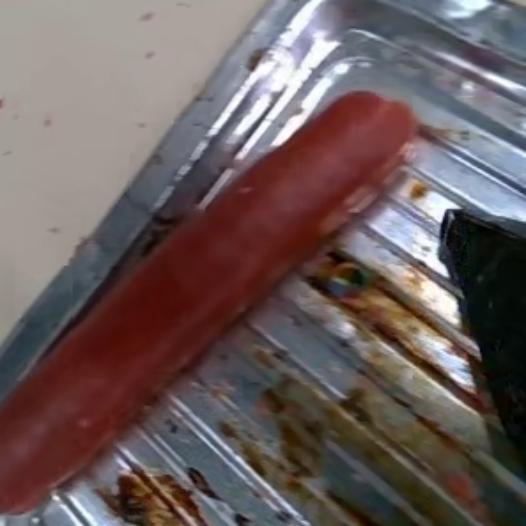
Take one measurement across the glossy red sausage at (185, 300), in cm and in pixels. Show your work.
True span ≈ 2.0 cm
Endpoints: (146, 257), (220, 338)
Span in pixels = √((220 − 146)² + (338 − 257)²) = 110 px
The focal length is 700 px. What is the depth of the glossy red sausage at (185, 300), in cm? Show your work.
Distance from the camera = focal length × true span ÷ span in pixels = 700 × 2.0 ÷ 110 = 12.7 cm
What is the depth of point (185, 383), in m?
0.131
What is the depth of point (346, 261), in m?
0.128
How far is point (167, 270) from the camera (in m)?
0.124
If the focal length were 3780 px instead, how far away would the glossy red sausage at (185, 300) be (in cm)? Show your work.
Distance from the camera = focal length × true span ÷ span in pixels = 3780 × 2.0 ÷ 110 = 68.7 cm
